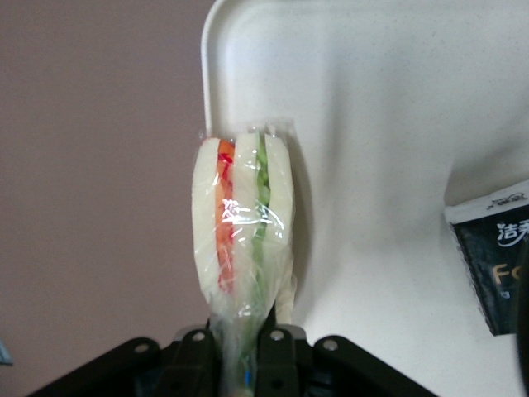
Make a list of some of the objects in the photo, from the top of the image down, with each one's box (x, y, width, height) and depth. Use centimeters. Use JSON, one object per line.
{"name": "white tray", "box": [203, 0, 326, 397], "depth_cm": 16.1}
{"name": "black tissue packet", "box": [445, 183, 84, 153], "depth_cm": 15.0}

